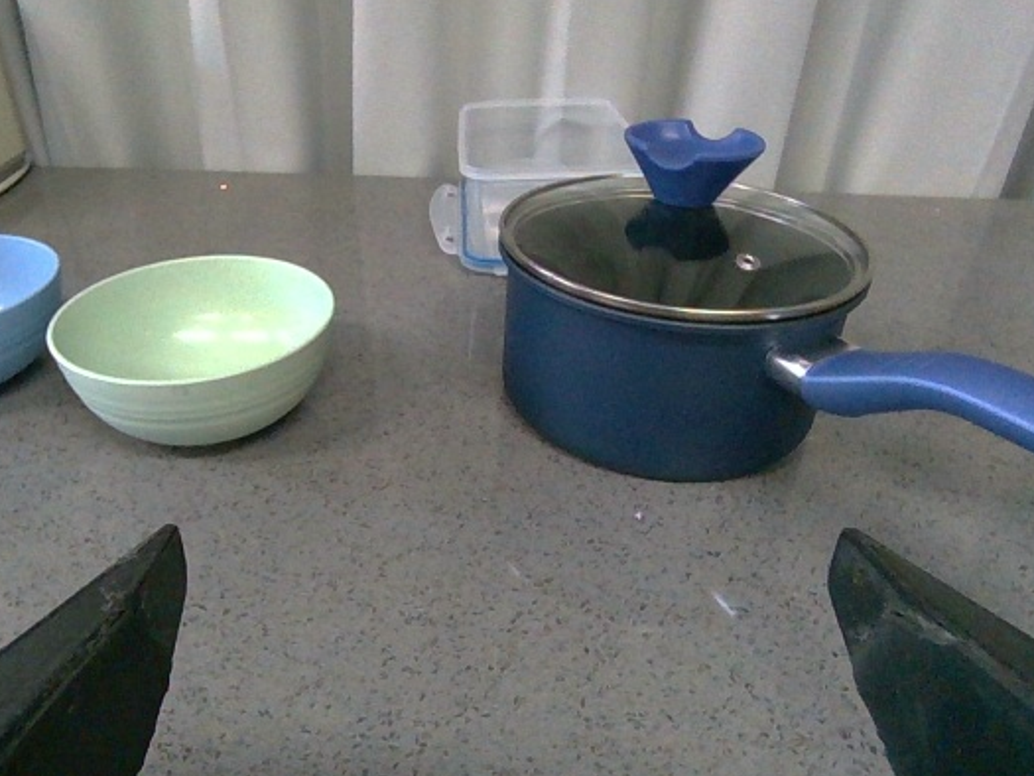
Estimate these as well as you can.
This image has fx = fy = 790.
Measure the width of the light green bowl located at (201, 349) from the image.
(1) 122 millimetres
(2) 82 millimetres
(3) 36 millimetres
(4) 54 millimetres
1
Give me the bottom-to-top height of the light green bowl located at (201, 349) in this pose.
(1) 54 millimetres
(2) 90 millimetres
1
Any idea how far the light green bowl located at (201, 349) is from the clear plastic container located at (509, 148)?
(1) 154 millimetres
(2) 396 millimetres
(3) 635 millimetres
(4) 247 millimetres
2
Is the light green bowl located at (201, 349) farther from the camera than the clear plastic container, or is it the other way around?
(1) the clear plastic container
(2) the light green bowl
1
